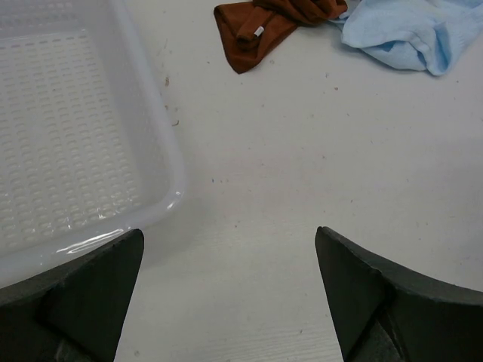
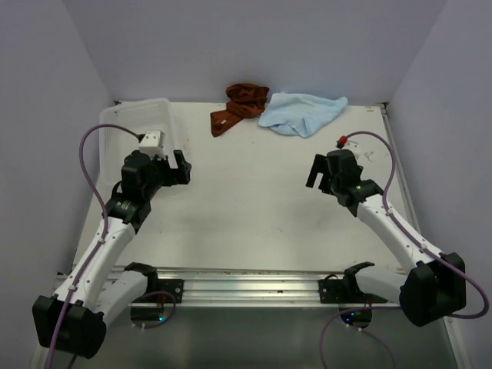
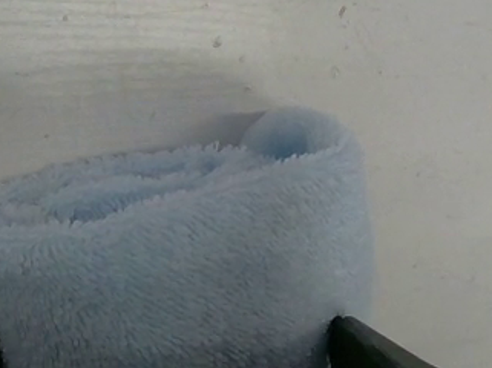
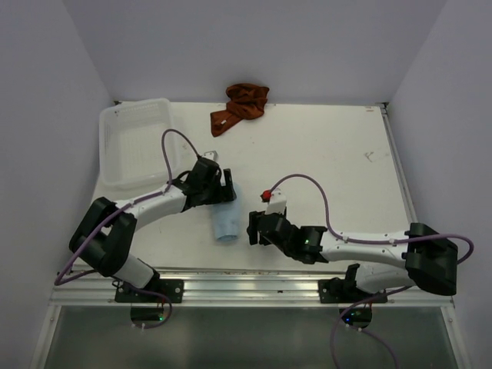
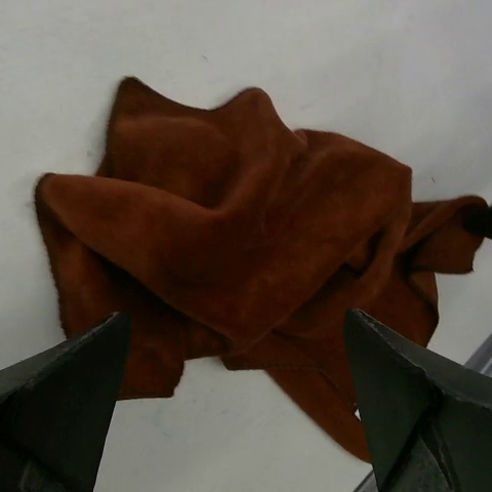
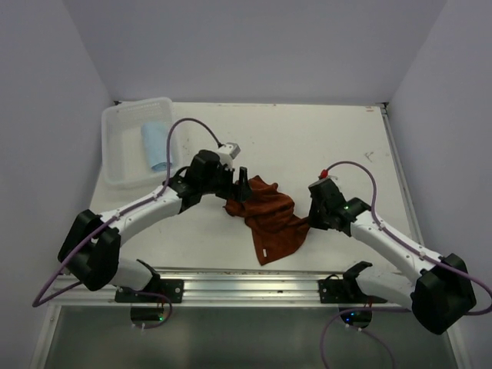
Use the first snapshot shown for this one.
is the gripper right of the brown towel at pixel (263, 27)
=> no
